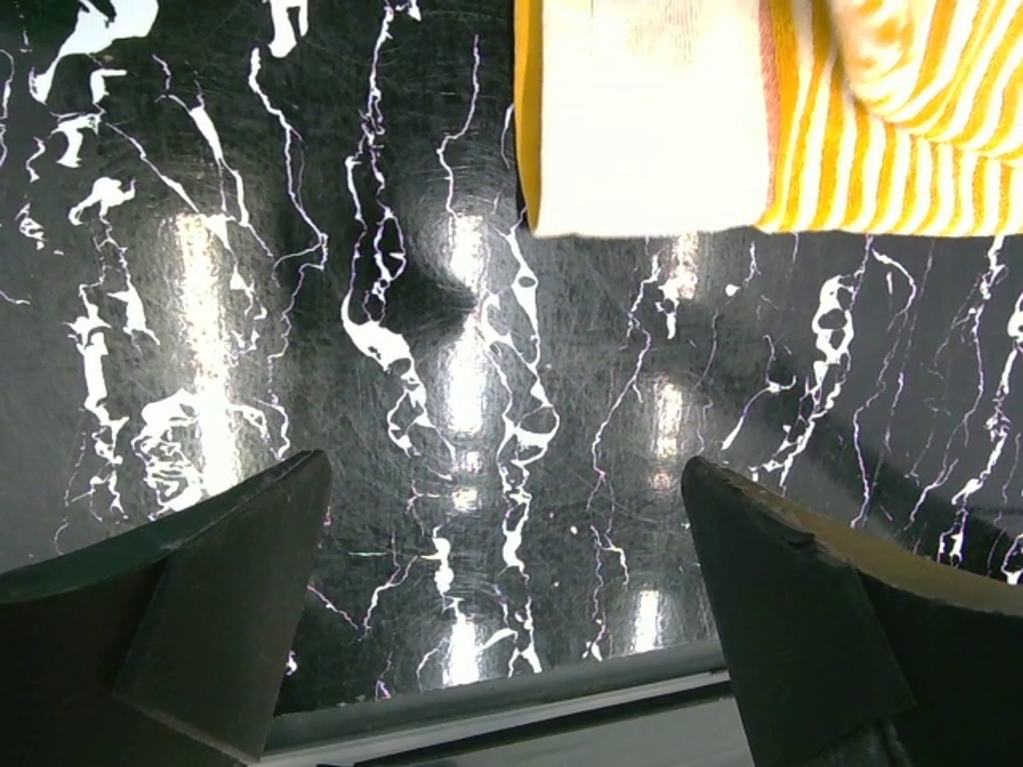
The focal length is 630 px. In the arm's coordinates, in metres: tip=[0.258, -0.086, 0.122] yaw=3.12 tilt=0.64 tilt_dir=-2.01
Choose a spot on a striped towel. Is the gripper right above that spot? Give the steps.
Striped towel: at (673, 115)
Going straight down, the gripper lands at: (428, 360)
Gap right in the picture ≈ 0.086 m
Gap up in the picture ≈ 0.093 m
Picture right, in the arm's axes = (cos(yaw), sin(yaw)) = (cos(3.12), sin(3.12)) = (-1.000, 0.022)
Picture up, in the arm's axes = (-sin(yaw), cos(yaw)) = (-0.022, -1.000)
Move = gap right × picture right + gap up × picture up = 0.086 × (-1.000, 0.022) + 0.093 × (-0.022, -1.000) = (-0.088, -0.091) m
Target = tip + move = (0.258, -0.086) + (-0.088, -0.091) = (0.170, -0.177) m
Length of the move = √((-0.088)² + (-0.091)²) = 0.127 m
Lined up (within 0.02 m)? 0.127 ≥ 0.02, so no
